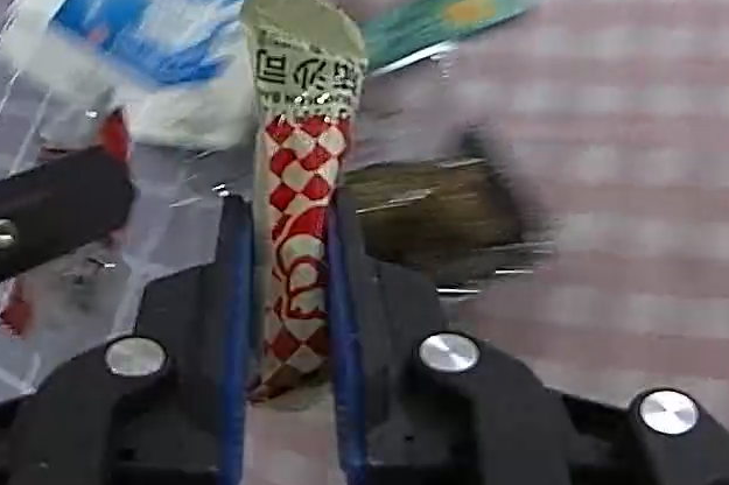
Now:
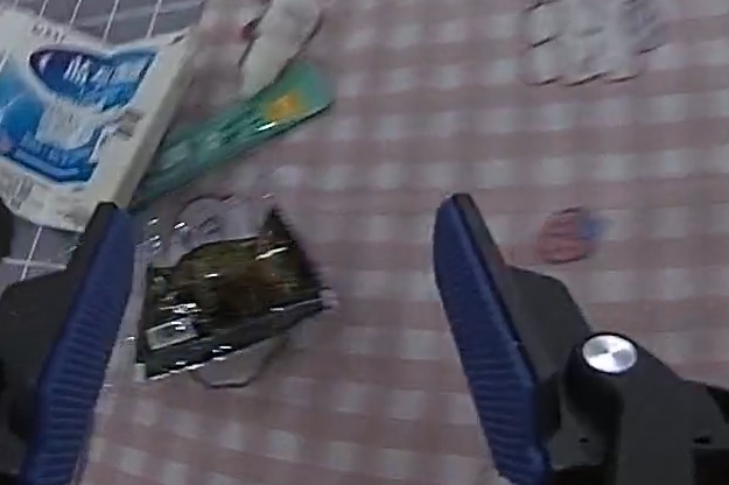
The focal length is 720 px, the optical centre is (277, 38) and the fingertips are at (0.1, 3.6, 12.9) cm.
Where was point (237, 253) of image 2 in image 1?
[415, 179]
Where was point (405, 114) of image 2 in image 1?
[621, 28]
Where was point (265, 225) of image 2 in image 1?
[453, 149]
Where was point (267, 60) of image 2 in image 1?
out of view
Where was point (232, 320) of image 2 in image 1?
[410, 266]
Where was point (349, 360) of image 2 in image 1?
[555, 330]
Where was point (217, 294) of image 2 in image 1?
[391, 230]
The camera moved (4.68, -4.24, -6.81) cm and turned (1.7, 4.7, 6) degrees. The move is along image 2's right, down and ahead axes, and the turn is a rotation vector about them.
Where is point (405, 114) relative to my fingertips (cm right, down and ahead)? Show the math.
Same point in image 1: (621, 28)
Lens distortion: too large to triangulate
Estimated depth ≈ 31.5 cm
Right of the camera = (x - centre x) · depth / focal length = (405 - 277) · 31.5 / 720 = 5.6 cm
Down from the camera = (y - centre y) · depth / focal length = (114 - 38) · 31.5 / 720 = 3.3 cm
From the fingertips = (right, down, depth) - fingertips = (5.6, 3.3, 31.5) - (0.1, 3.6, 12.9) = (5.5, -0.3, 18.6) cm
Would closing now pinch that exact spot? no
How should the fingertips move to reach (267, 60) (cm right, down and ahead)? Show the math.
Same point in image 1: out of view, so can't triangulate
Estimated depth ≈ 36.1 cm
Right of the camera = (x - centre x) · depth / focal length = (267 - 277) · 36.1 / 720 = -0.5 cm
Down from the camera = (y - centre y) · depth / focal length = (60 - 38) · 36.1 / 720 = 1.1 cm
From the fingertips = (right, down, depth) - fingertips = (-0.5, 1.1, 36.1) - (0.1, 3.6, 12.9) = (-0.6, -2.5, 23.2) cm
Would closing now pinch that exact spot? no
